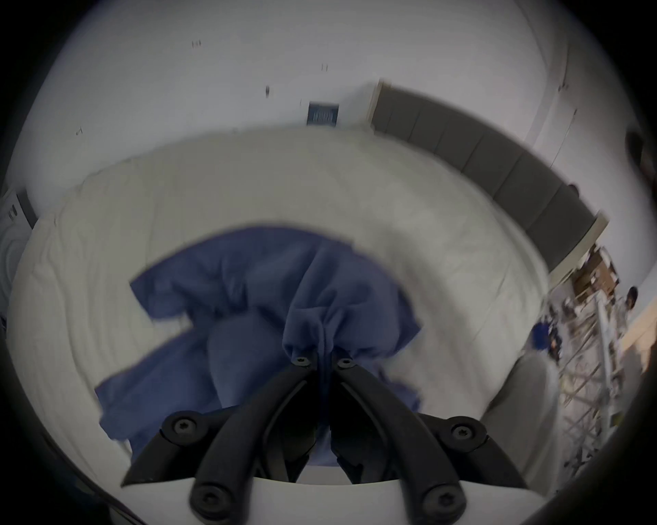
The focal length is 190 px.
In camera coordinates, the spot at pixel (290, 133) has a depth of 0.652 m.
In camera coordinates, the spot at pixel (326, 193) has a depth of 0.387 m.
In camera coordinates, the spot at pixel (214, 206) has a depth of 0.311 m.
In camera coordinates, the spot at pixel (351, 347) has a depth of 0.117 m.
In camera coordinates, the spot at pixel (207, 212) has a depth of 0.299 m.
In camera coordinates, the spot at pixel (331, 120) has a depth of 0.898 m.
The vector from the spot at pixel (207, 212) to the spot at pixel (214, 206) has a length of 0.019 m.
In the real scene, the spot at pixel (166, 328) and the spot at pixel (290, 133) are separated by 0.766 m, point to point.
